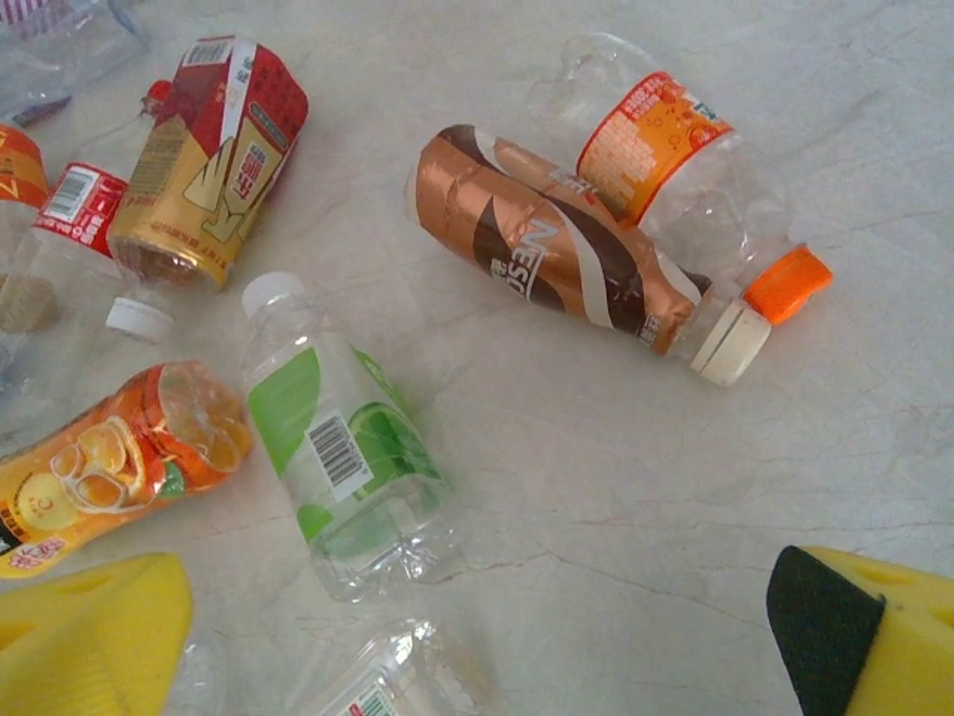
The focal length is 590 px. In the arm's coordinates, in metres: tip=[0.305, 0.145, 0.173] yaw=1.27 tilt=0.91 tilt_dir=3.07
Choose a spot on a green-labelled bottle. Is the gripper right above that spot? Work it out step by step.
Green-labelled bottle: pixel (351, 448)
Going straight down, the gripper lands at: (589, 602)
Gap right in the image ≈ -0.081 m
Gap up in the image ≈ 0.055 m
Image right, in the arm's axes = (cos(yaw), sin(yaw)) = (cos(1.27), sin(1.27)) = (0.296, 0.955)
Image up, in the arm's axes = (-sin(yaw), cos(yaw)) = (-0.955, 0.296)
Move = gap right × image right + gap up × image up = -0.081 × (0.296, 0.955) + 0.055 × (-0.955, 0.296) = (-0.077, -0.061) m
Goal = tip + move = (0.305, 0.145) + (-0.077, -0.061) = (0.228, 0.084) m
Distance to move = √((-0.077)² + (-0.061)²) = 0.098 m
Lined up (within 0.02 m)? 0.098 ≥ 0.02, so no
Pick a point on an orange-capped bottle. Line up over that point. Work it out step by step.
Orange-capped bottle: pixel (678, 157)
Going straight down, the gripper lands at: (589, 602)
Gap right in the image ≈ 0.055 m
Gap up in the image ≈ 0.164 m
Image right, in the arm's axes = (cos(yaw), sin(yaw)) = (cos(1.27), sin(1.27)) = (0.296, 0.955)
Image up, in the arm's axes = (-sin(yaw), cos(yaw)) = (-0.955, 0.296)
Move = gap right × image right + gap up × image up = 0.055 × (0.296, 0.955) + 0.164 × (-0.955, 0.296) = (-0.140, 0.101) m
Goal = tip + move = (0.305, 0.145) + (-0.140, 0.101) = (0.165, 0.246) m
Distance to move = √((-0.140)² + 0.101²) = 0.173 m
Lined up already (within 0.02 m)? 0.173 ≥ 0.02, so no
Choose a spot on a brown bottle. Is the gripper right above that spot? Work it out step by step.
Brown bottle: pixel (552, 254)
Going straight down, the gripper lands at: (589, 602)
Gap right in the image ≈ 0.002 m
Gap up in the image ≈ 0.128 m
Image right, in the arm's axes = (cos(yaw), sin(yaw)) = (cos(1.27), sin(1.27)) = (0.296, 0.955)
Image up, in the arm's axes = (-sin(yaw), cos(yaw)) = (-0.955, 0.296)
Move = gap right × image right + gap up × image up = 0.002 × (0.296, 0.955) + 0.128 × (-0.955, 0.296) = (-0.122, 0.040) m
Goal = tip + move = (0.305, 0.145) + (-0.122, 0.040) = (0.183, 0.185) m
Distance to move = √((-0.122)² + 0.040²) = 0.128 m
Lined up (within 0.02 m)? 0.128 ≥ 0.02, so no
